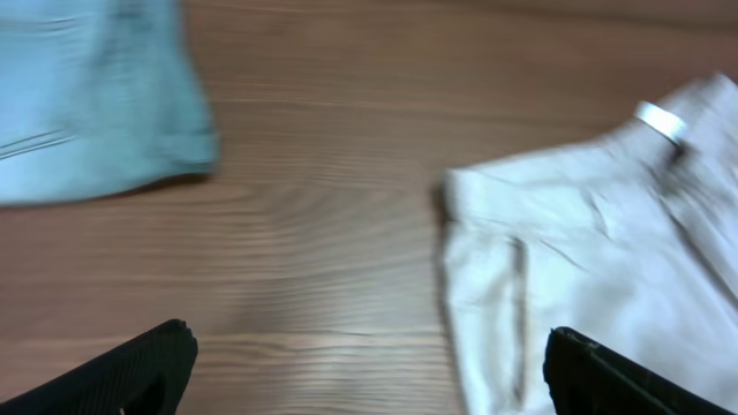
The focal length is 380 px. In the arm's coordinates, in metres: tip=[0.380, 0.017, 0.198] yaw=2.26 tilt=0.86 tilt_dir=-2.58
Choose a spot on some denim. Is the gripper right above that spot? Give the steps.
Denim: at (106, 122)
Where the gripper would land: (328, 357)
Error right in the picture ≈ -0.181 m
Error up in the picture ≈ 0.164 m
Picture right, in the arm's axes = (cos(yaw), sin(yaw)) = (cos(2.26), sin(2.26)) = (-0.636, 0.772)
Picture up, in the arm's axes = (-sin(yaw), cos(yaw)) = (-0.772, -0.636)
Move = error right · picture right + error up · picture up = -0.181 · (-0.636, 0.772) + 0.164 · (-0.772, -0.636) = (-0.011, -0.244) m
Target = tip + move = (0.380, 0.017) + (-0.011, -0.244) = (0.369, -0.227) m
Length of the move = √((-0.011)² + (-0.244)²) = 0.244 m
Lined up (within 0.02 m)? 0.244 ≥ 0.02, so no
